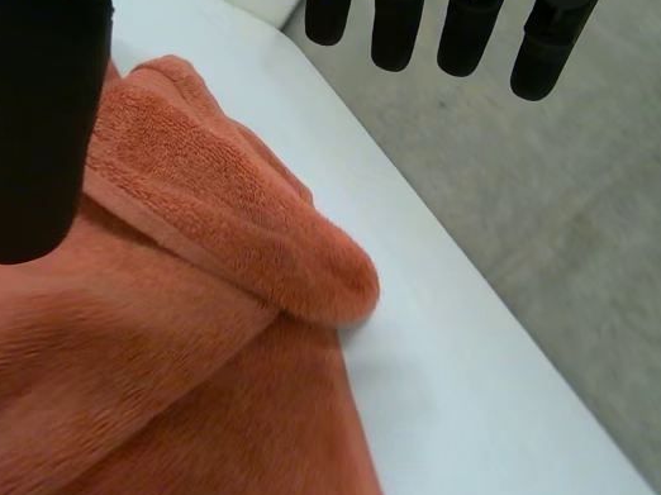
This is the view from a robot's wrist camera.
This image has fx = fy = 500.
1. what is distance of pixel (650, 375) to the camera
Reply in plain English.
From where the picture was taken, pixel (650, 375) is about 464 millimetres away.
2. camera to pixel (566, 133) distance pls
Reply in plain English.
Pixel (566, 133) lies at roughly 523 millimetres from the camera.
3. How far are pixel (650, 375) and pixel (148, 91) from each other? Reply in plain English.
The 3D distance between pixel (650, 375) and pixel (148, 91) comes to 480 millimetres.
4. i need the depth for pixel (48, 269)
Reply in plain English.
The camera is separated from pixel (48, 269) by 171 millimetres.
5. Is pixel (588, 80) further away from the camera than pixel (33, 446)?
Yes.
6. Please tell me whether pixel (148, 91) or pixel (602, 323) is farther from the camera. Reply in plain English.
Checking pixel (148, 91) against pixel (602, 323), the farther from the camera turns out to be pixel (602, 323).
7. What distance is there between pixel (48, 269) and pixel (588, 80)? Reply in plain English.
Taking depth into account, pixel (48, 269) and pixel (588, 80) are 530 millimetres apart.
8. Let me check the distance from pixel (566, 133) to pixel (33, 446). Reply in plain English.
The distance separating pixel (566, 133) and pixel (33, 446) is roughly 540 millimetres.
